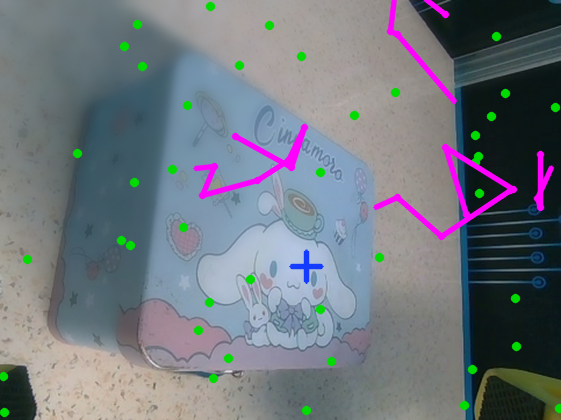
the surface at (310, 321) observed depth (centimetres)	23
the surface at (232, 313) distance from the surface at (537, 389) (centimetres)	13
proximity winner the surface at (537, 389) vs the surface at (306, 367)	surface at (537, 389)
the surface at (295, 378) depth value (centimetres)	34
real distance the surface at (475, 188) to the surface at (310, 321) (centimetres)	63
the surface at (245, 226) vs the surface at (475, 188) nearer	surface at (245, 226)
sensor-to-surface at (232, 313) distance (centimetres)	19
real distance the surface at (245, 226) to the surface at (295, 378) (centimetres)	19
